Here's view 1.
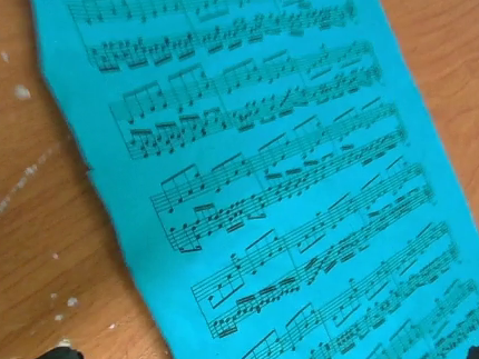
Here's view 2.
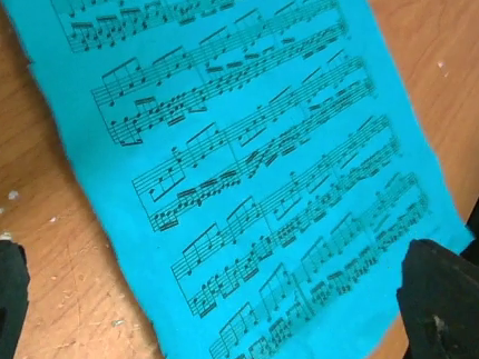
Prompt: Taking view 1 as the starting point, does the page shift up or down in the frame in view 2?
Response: Up.

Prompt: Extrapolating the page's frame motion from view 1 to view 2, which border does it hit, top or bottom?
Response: Top.

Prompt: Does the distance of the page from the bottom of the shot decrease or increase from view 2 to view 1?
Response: Decrease.

